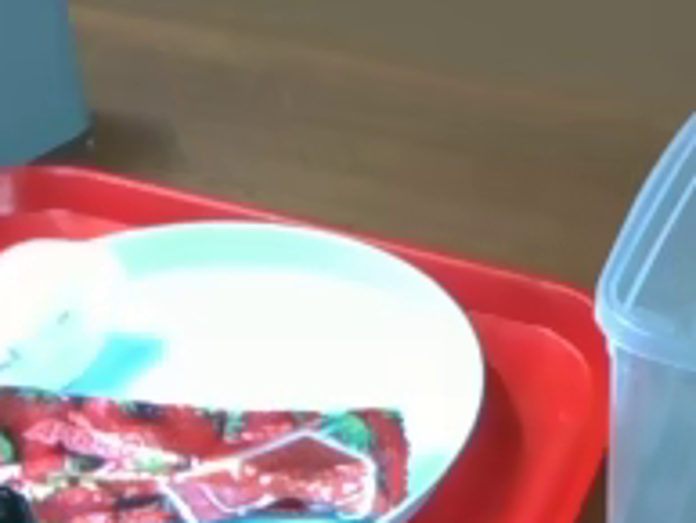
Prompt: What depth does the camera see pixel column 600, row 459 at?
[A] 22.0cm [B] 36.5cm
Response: [B]

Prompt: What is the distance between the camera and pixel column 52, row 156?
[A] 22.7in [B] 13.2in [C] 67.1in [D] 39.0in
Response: [A]

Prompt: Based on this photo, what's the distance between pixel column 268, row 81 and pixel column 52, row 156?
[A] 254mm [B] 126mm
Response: [B]

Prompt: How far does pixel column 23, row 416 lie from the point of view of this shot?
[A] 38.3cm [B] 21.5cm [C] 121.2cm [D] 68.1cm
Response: [A]

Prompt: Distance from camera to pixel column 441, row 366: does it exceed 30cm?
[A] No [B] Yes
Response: [B]

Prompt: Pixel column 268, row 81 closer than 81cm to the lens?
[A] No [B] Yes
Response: [B]

